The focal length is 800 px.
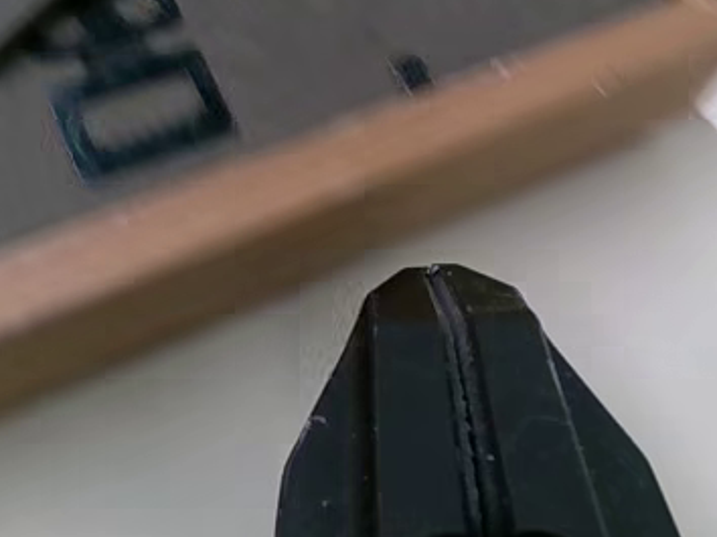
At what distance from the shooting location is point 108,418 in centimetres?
11.2

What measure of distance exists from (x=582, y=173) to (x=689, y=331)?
0.100 ft

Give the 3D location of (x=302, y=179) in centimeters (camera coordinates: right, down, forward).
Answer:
(-0.7, -1.2, 10.3)

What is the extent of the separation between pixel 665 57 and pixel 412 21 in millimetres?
39

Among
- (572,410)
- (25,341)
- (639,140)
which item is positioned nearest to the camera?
(572,410)

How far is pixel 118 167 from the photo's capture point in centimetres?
10.3

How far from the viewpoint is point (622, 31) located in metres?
0.121

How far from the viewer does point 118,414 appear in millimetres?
112

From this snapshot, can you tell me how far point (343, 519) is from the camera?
0.203 feet

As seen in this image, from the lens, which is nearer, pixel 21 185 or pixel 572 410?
pixel 572 410

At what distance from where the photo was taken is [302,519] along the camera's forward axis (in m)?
0.063

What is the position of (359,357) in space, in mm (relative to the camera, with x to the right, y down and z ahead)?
(0, 8, 76)

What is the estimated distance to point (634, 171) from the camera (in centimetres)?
13.3

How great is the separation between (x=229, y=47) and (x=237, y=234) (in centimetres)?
3.0

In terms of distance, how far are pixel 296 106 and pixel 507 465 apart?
6.1cm

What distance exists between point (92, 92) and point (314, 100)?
0.101 feet

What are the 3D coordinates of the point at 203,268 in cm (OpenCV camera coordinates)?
(-2.0, 0.0, 10.3)

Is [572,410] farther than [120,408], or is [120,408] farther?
[120,408]

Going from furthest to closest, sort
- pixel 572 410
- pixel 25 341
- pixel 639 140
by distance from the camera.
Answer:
pixel 639 140
pixel 25 341
pixel 572 410

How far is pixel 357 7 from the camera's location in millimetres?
116

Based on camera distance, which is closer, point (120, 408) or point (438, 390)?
point (438, 390)

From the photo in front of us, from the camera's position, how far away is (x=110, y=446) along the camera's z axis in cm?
11.1

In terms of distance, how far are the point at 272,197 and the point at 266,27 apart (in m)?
0.029
